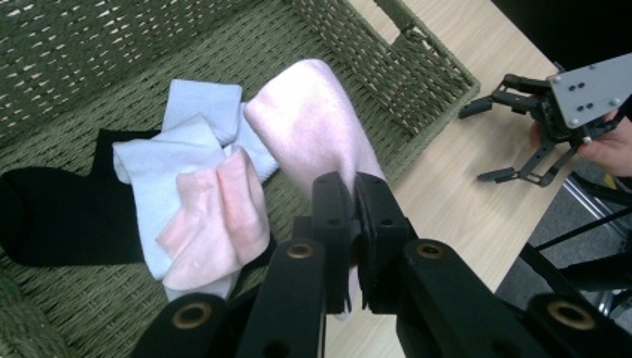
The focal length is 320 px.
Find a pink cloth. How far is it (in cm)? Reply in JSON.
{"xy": [213, 237], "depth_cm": 23.6}
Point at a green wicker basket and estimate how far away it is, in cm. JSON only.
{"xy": [96, 54], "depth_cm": 27.7}
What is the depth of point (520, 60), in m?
0.475
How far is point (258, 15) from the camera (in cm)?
37.3
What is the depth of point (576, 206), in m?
1.293
